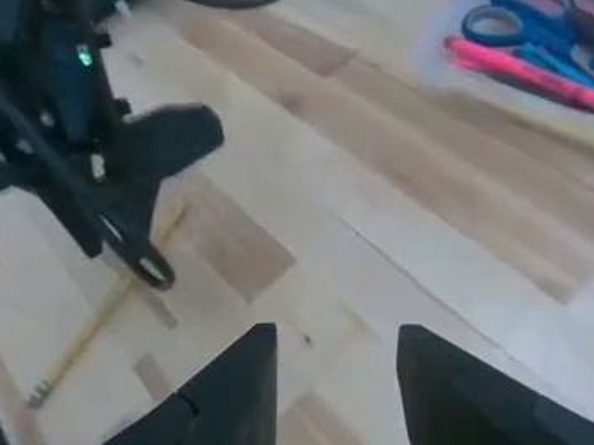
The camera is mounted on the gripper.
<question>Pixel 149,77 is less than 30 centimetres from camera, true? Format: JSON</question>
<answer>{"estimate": false}</answer>
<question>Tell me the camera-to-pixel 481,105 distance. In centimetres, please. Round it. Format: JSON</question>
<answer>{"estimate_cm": 42}</answer>
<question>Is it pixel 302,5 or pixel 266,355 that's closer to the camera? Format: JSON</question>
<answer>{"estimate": "pixel 266,355"}</answer>
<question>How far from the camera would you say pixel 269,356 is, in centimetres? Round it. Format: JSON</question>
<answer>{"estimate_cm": 9}</answer>
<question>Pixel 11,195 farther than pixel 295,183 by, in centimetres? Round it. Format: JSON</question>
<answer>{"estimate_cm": 8}</answer>
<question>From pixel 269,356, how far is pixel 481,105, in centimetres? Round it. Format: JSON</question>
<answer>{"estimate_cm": 38}</answer>
